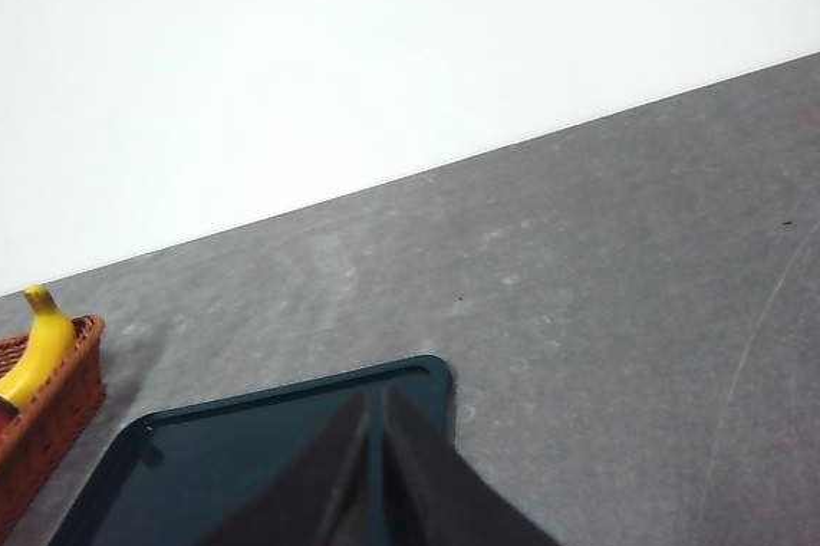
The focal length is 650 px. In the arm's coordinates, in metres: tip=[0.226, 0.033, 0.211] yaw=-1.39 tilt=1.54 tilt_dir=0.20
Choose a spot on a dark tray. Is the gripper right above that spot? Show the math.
Dark tray: at (210, 473)
Going straight down, the gripper lands: below the image
Offset right in the image ≈ -0.190 m
Offset up in the image ≈ 0.237 m
Image right, in the arm's axes = (cos(yaw), sin(yaw)) = (cos(-1.39), sin(-1.39)) = (0.180, -0.984)
Image up, in the arm's axes = (-sin(yaw), cos(yaw)) = (0.984, 0.180)
Move = offset right * image right + offset up * image up = -0.190 * (0.180, -0.984) + 0.237 * (0.984, 0.180) = (0.199, 0.230) m
Target = tip + move = (0.226, 0.033) + (0.199, 0.230) = (0.425, 0.263) m
Distance to move = sqrt(0.199^2 + 0.230^2) = 0.304 m
Lined up (within 0.02 m)? 0.304 >= 0.02, so no
